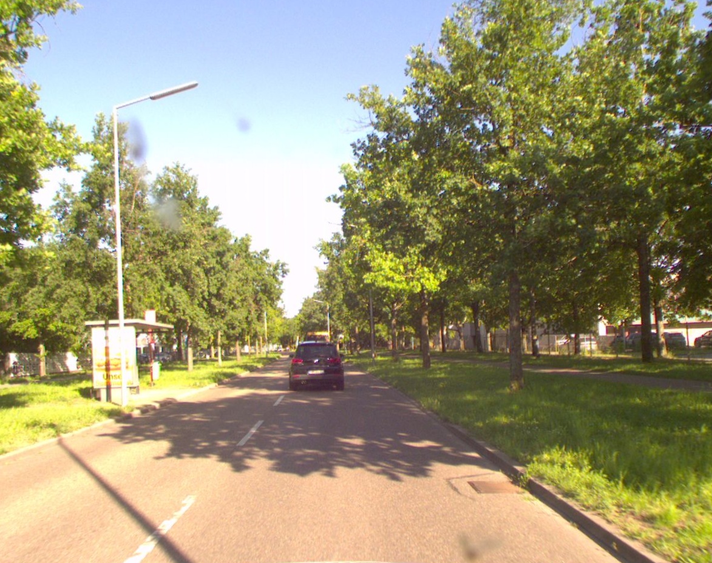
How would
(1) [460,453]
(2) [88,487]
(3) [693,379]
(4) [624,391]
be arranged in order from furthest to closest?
(3) [693,379]
(4) [624,391]
(1) [460,453]
(2) [88,487]

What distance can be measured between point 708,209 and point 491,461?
9.53 meters

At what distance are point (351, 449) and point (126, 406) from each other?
386 inches

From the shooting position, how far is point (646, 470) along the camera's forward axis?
19.0 ft

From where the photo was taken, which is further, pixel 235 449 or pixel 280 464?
pixel 235 449

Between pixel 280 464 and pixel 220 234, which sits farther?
pixel 220 234

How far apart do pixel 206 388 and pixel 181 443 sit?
572 inches

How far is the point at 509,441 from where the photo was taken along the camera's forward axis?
25.9 ft

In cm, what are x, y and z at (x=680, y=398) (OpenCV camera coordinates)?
(632, 230, 1169)

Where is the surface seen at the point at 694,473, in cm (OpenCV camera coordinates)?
(330, 187, 578)

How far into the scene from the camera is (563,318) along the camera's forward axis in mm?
39971

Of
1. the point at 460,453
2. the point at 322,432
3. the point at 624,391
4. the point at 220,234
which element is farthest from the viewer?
the point at 220,234

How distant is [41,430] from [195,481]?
18.8ft

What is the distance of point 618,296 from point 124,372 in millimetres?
27924

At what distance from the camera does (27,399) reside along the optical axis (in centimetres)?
1840

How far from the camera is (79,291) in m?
21.3

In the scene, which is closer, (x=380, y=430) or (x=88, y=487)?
(x=88, y=487)

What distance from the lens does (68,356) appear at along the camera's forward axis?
47430 mm

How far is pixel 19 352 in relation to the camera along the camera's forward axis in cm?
4115

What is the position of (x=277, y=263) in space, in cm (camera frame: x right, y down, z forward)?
(-801, -162, 5866)

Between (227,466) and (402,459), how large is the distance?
7.49 feet

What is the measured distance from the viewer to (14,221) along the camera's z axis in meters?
10.5

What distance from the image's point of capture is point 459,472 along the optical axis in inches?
272
